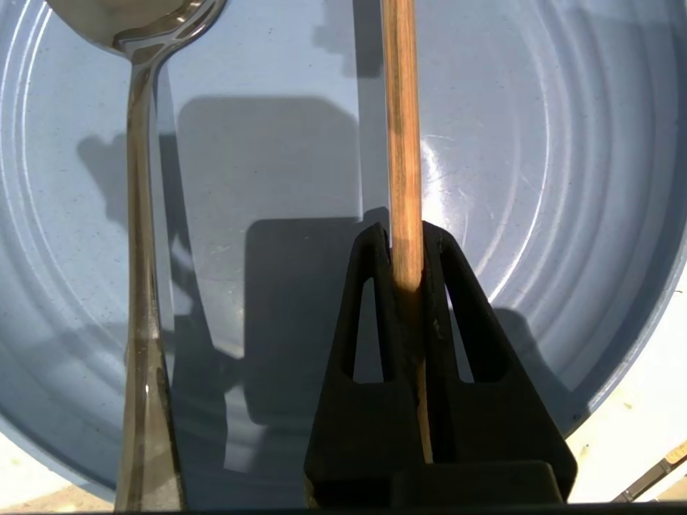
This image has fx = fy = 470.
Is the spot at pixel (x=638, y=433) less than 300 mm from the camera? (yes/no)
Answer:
Yes
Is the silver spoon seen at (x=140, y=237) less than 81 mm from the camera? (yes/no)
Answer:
No
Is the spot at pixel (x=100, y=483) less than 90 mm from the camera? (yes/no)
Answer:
No
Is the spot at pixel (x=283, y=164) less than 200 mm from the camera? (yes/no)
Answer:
Yes
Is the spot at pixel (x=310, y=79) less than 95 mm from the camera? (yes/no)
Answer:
No
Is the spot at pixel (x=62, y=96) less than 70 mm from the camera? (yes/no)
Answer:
No
